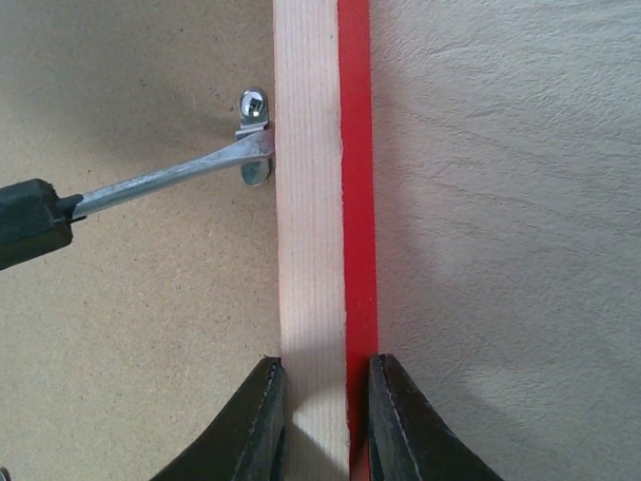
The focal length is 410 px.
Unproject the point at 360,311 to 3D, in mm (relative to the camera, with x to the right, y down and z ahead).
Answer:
(8, 15, 88)

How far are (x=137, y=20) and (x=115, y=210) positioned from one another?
0.179 feet

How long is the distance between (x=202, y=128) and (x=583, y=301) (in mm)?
97

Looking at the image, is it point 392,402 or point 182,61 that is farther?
point 182,61

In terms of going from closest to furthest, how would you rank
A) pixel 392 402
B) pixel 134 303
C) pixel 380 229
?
pixel 392 402
pixel 380 229
pixel 134 303

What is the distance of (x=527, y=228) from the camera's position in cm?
8.5

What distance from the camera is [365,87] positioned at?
96 mm

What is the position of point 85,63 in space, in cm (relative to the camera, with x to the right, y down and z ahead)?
(-7.2, -5.4, 12.5)

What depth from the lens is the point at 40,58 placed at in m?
0.13

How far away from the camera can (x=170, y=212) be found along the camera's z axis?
113mm

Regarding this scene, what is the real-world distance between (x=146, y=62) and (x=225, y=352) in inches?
3.27

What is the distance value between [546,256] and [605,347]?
0.067 feet

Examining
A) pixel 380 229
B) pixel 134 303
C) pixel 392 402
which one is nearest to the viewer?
pixel 392 402

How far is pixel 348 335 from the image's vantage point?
0.273 ft

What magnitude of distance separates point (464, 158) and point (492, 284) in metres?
0.03

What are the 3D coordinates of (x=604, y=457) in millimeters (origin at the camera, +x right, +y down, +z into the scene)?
(56, 43, 80)

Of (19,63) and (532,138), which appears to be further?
(19,63)

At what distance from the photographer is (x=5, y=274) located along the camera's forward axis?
144mm

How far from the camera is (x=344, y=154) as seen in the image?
8.4 centimetres

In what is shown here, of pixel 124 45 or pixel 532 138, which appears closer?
pixel 532 138

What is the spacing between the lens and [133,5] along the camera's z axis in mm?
117

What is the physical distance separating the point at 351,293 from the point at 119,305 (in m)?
0.08

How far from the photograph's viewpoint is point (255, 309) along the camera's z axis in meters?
0.10
